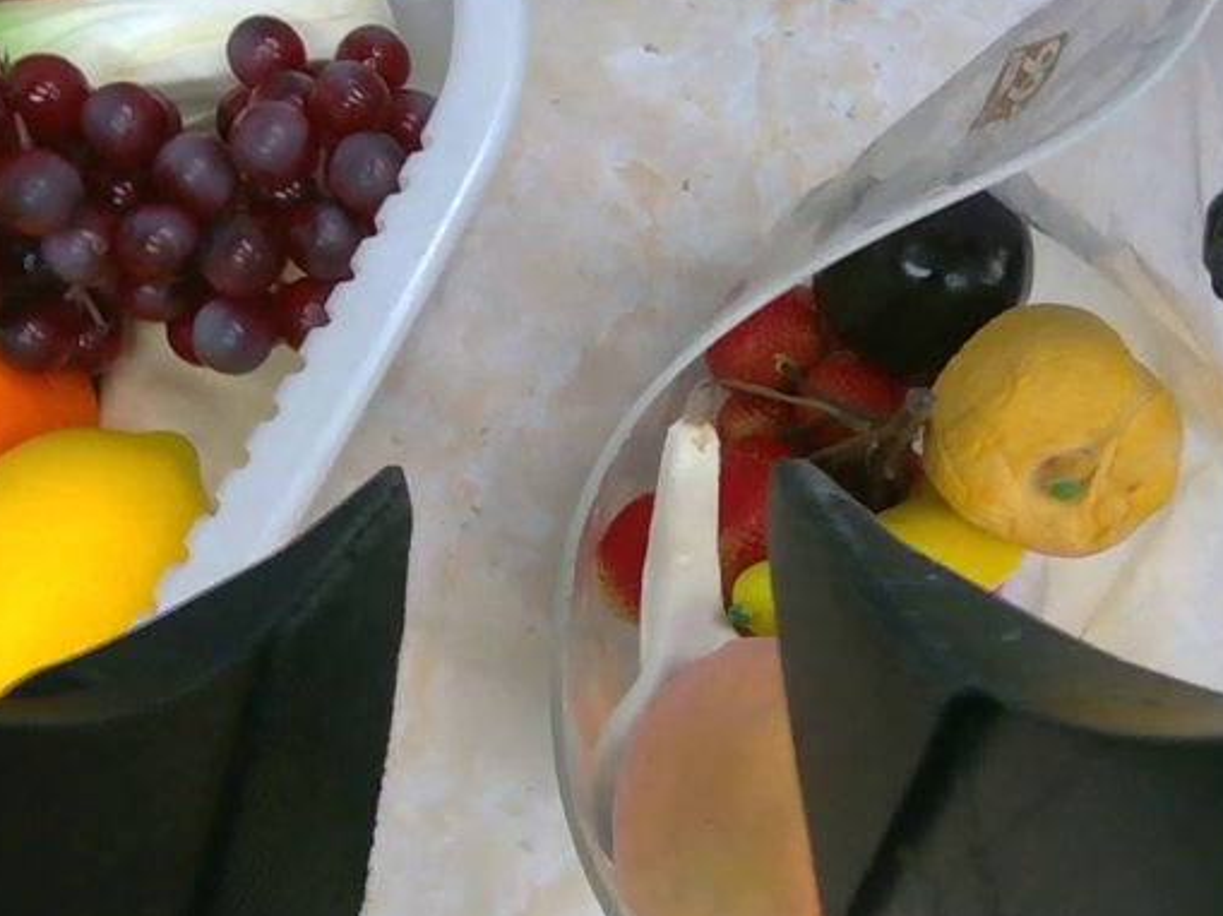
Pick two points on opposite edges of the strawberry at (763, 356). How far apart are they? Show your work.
Actual size ≈ 3.2 cm
Opposite edges: (731, 381), (817, 316)
Apparent size = sqrt((817 - 731)^2 + (381 - 316)^2) = 108 px
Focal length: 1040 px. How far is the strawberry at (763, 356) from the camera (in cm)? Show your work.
Distance from the camera = focal length * actual size / apparent size = 1040 * 3.2 / 108 = 30.8 cm
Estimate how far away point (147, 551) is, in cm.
24.5
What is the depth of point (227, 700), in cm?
7.3
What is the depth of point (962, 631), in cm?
8.6
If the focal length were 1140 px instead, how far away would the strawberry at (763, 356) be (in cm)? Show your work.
Distance from the camera = focal length * actual size / apparent size = 1140 * 3.2 / 108 = 33.8 cm
